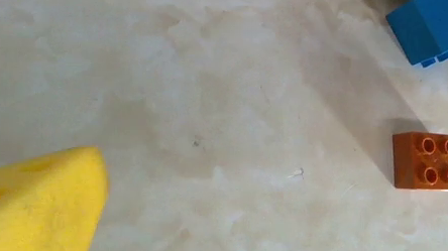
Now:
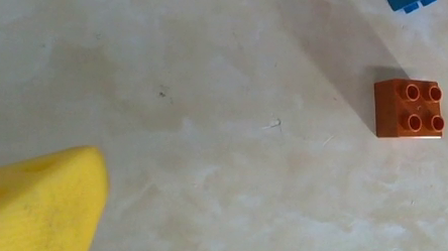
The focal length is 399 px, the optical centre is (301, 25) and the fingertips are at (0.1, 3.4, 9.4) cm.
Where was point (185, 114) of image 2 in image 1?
[216, 162]
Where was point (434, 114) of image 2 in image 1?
out of view
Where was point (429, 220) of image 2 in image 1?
out of view
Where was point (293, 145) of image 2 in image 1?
[314, 194]
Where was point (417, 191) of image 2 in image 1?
[435, 243]
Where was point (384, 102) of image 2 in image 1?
[402, 154]
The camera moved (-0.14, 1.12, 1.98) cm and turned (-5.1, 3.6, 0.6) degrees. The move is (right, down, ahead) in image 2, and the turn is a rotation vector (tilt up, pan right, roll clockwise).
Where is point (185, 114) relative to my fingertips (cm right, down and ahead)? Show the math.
In image 1: (216, 162)
Lens distortion: small, but there's too little parallax to triangulate reliably
Depth by eye ≈ 18.5 cm
Right of the camera = (x − centre x) × depth / focal length = (185 − 301) × 18.5 / 399 = -5.4 cm
Down from the camera = (y − centre y) × depth / focal length = (114 − 25) × 18.5 / 399 = 4.1 cm
From the fingertips = (right, down, depth) − fingertips = (-5.4, 4.1, 18.5) − (0.1, 3.4, 9.4) = (-5.5, 0.7, 9.1) cm
Between the fingers? no
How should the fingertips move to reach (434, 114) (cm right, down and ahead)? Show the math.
In image 1: out of view, so can't triangulate
Depth by eye ≈ 22.0 cm
Right of the camera = (x − centre x) × depth / focal length = (434 − 301) × 22.0 / 399 = 7.3 cm
Down from the camera = (y − centre y) × depth / focal length = (114 − 25) × 22.0 / 399 = 4.9 cm
From the fingertips = (right, down, depth) − fingertips = (7.3, 4.9, 22.0) − (0.1, 3.4, 9.4) = (7.2, 1.5, 12.6) cm
Between the fingers? no
